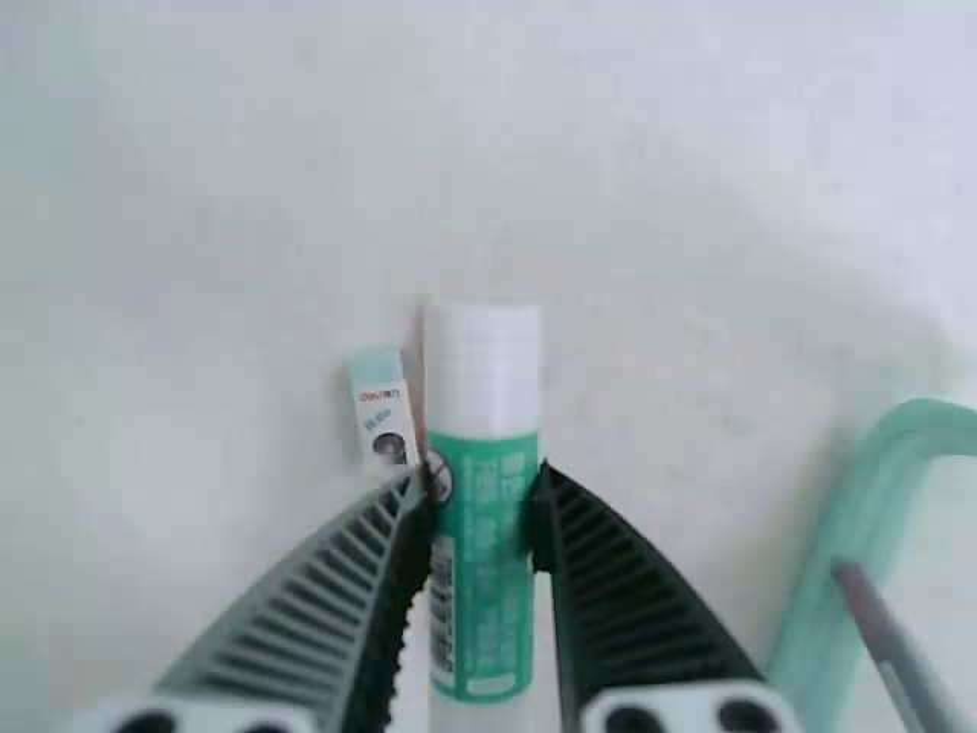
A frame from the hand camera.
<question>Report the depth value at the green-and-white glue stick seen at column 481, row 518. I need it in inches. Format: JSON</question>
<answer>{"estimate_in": 5.0}</answer>
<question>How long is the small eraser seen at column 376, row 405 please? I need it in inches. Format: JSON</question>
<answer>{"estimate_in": 1.4}</answer>
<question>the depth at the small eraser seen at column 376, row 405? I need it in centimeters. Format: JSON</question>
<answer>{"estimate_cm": 21.0}</answer>
